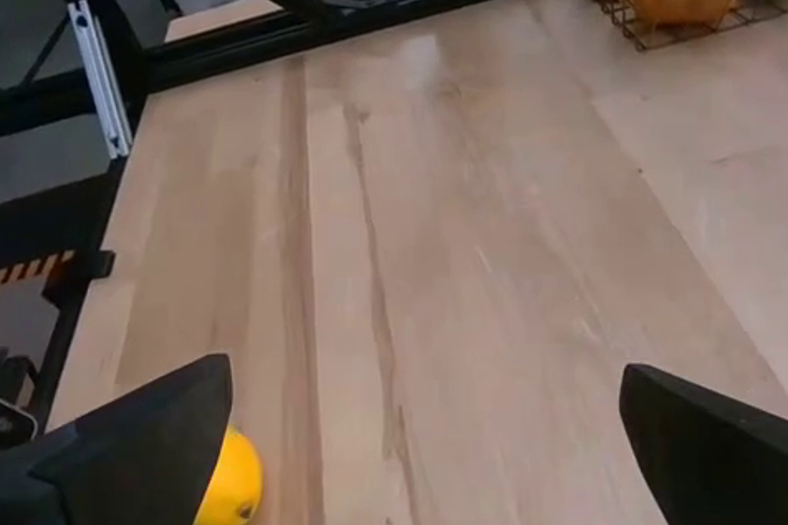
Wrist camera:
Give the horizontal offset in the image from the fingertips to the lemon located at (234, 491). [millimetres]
Left by 81 millimetres
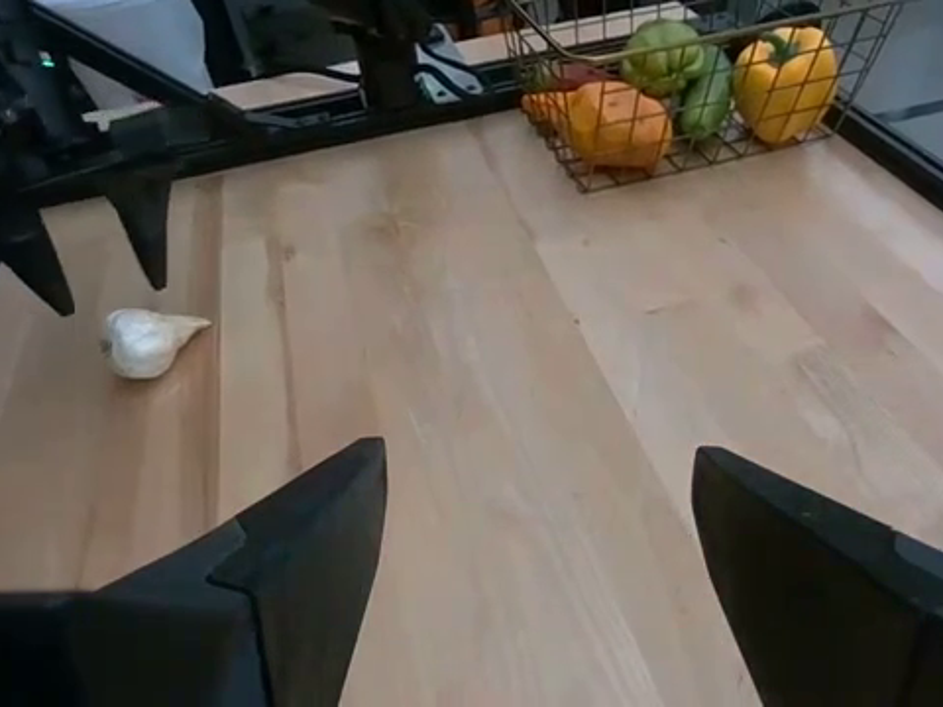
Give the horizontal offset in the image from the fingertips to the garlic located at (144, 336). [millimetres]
Left by 226 millimetres
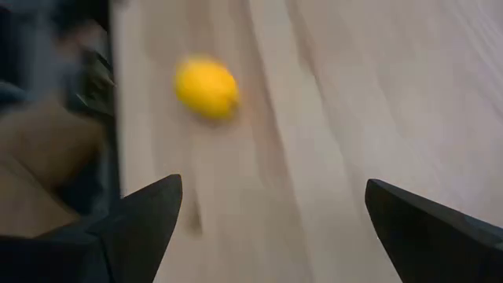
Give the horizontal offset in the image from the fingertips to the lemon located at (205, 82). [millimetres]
Left by 53 millimetres
